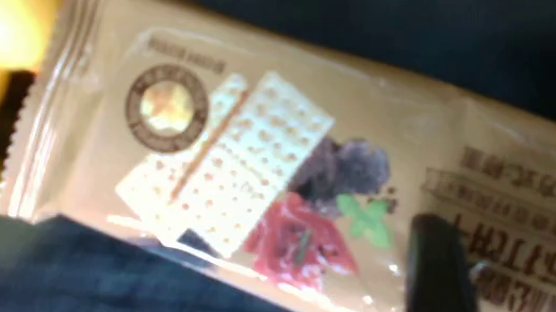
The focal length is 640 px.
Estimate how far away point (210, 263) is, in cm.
12.3
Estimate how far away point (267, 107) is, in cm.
12.1
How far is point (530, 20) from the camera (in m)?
0.149
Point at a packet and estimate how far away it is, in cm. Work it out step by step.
Position in the image: (270, 161)
Edge pixels: (294, 310), (378, 64)
Apparent size = sqrt((378 - 294)**2 + (310 - 64)**2) = 260 px
Physical size ~ 4.8 cm
Distance = focal length * physical size / apparent size = 640 * 4.8 / 260 = 11.8 cm
